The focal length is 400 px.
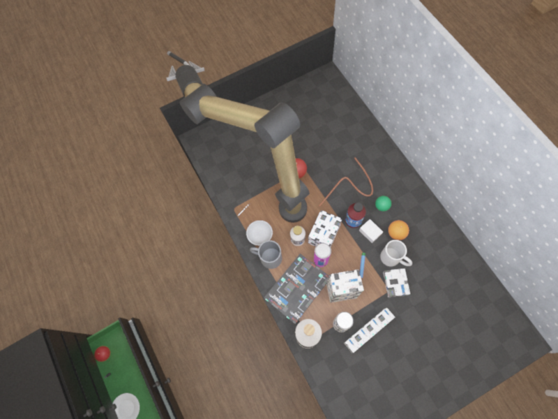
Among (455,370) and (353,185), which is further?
(353,185)

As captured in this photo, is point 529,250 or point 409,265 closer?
point 529,250

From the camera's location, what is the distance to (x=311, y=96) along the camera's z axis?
5.520 ft

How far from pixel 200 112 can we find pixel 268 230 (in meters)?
0.518

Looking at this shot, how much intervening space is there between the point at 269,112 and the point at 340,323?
0.665 m

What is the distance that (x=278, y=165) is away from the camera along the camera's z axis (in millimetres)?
1149

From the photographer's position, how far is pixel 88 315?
2286 mm

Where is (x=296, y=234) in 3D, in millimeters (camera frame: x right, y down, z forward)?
(58, 84, 1361)

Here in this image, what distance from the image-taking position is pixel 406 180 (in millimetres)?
1525

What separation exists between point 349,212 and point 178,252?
1335 mm

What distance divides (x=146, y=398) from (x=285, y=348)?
74.1 centimetres

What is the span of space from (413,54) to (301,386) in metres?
1.682

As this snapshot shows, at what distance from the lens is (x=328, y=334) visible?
1.341m

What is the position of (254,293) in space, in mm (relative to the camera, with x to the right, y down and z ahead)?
(-142, 480, 2282)

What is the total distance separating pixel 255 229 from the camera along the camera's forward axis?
4.854ft

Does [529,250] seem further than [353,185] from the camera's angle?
No

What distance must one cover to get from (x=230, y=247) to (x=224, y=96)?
1.054m

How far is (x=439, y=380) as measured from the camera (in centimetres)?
127.4

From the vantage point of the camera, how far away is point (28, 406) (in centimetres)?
157.9

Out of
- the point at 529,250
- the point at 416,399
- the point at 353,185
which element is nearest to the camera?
the point at 529,250

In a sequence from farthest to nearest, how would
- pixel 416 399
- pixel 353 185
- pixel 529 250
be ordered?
pixel 353 185
pixel 416 399
pixel 529 250

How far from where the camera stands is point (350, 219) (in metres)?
1.405

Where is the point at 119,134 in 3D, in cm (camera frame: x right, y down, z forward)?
(-108.2, -50.9, 271.0)
